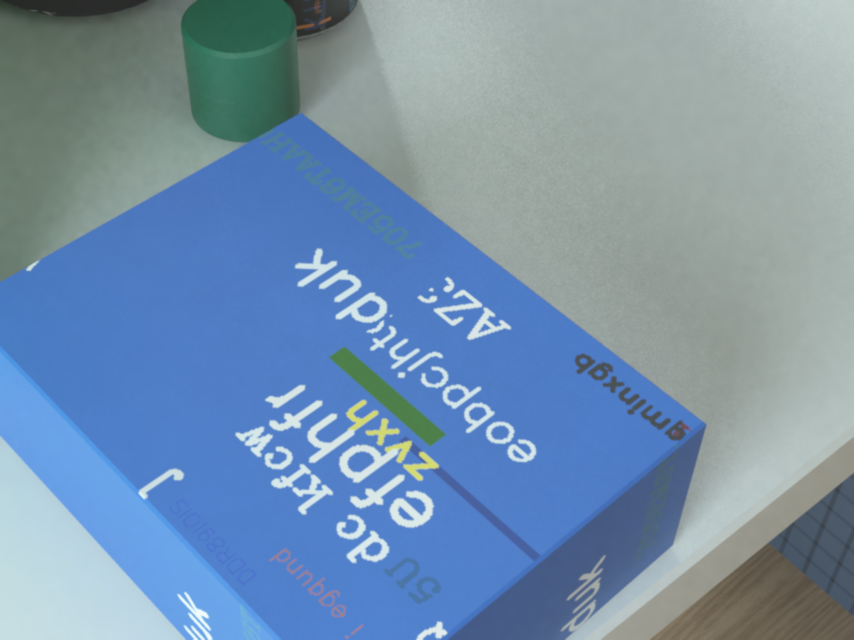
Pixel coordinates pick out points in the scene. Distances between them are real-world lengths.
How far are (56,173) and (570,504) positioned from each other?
223 mm

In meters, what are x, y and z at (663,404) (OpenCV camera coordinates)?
(0.055, 0.020, 0.338)

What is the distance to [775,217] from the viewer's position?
0.455 meters

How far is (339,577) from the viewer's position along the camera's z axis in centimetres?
30.5

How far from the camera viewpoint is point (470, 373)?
34.2cm

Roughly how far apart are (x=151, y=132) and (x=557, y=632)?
0.726 feet

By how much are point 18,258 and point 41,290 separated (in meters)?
0.085

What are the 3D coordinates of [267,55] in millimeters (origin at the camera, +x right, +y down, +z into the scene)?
(-49, -81, 448)

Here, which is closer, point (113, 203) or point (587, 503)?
point (587, 503)

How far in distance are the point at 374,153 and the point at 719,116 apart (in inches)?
4.58

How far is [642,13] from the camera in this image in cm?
52.3

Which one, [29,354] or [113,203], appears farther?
[113,203]

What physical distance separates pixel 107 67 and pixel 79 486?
0.628 feet

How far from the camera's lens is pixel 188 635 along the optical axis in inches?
13.72

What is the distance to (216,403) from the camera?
0.335 m

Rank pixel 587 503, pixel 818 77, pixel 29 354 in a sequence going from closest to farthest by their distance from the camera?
pixel 587 503, pixel 29 354, pixel 818 77

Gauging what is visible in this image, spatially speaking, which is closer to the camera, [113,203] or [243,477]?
[243,477]

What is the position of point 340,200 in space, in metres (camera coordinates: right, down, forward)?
(-0.023, -0.031, 0.380)

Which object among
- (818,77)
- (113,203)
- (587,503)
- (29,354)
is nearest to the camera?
(587,503)

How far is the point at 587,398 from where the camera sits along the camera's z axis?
0.338 metres

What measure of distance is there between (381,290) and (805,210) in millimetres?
165

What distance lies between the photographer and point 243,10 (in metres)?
0.459

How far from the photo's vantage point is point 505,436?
13.01 inches
